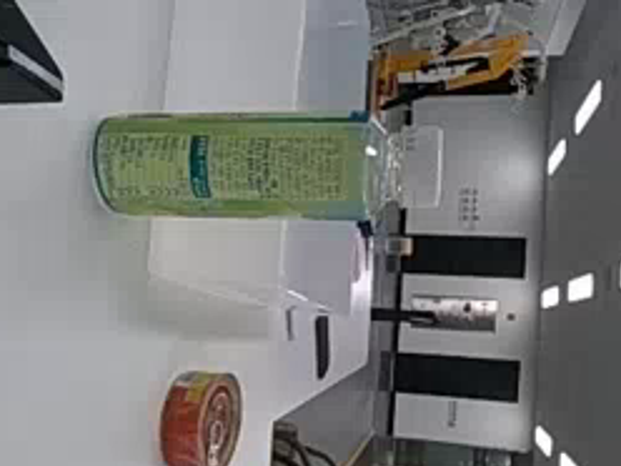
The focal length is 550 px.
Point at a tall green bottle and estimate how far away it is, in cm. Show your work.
Location: (234, 164)
Endpoints: (93, 166), (376, 166)
Span in pixels = 376 − 93 = 283 px
Actual span ≈ 14.3 cm
Depth = focal length × actual span / span in pixels = 550 × 14.3 / 283 = 27.8 cm
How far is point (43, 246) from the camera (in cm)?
24.6
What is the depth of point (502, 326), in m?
6.675
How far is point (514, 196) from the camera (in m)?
6.581
